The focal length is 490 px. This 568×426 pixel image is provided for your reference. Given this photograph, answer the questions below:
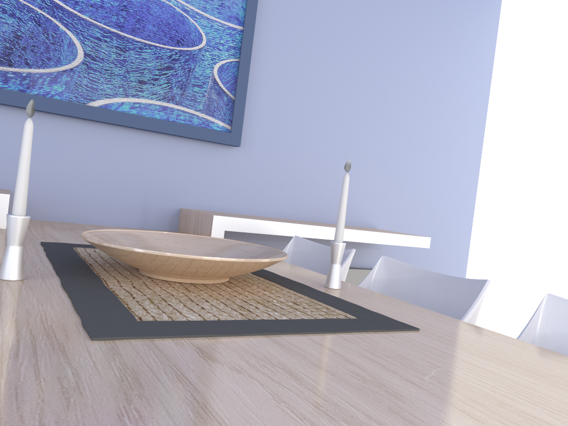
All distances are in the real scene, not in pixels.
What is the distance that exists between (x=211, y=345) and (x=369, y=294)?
2.23 ft

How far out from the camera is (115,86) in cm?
224

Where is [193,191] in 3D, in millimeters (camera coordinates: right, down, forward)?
(-467, -110, 2531)

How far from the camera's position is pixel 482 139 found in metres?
3.56

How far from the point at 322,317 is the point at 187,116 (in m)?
1.72

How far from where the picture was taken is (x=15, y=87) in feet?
6.72

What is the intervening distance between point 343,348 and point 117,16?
2.02m

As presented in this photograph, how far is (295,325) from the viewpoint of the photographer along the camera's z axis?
84 centimetres

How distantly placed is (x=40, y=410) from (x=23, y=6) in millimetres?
2095

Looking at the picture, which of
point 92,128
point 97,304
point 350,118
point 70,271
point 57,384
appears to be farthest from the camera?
point 350,118

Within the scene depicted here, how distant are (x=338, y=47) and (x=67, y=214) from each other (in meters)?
1.76

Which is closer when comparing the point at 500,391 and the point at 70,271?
the point at 500,391

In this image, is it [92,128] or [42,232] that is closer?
[42,232]

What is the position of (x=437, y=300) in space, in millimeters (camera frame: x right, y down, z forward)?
(471, 267, 1505)

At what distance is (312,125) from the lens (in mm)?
2849

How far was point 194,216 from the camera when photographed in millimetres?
2316

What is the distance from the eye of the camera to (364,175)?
121 inches

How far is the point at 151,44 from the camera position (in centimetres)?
230

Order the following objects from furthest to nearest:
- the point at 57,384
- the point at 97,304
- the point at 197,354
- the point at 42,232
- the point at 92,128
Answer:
the point at 92,128, the point at 42,232, the point at 97,304, the point at 197,354, the point at 57,384

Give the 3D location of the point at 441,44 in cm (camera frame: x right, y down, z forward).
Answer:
(106, -113, 330)

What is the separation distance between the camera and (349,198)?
3021mm

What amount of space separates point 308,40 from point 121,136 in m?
1.19
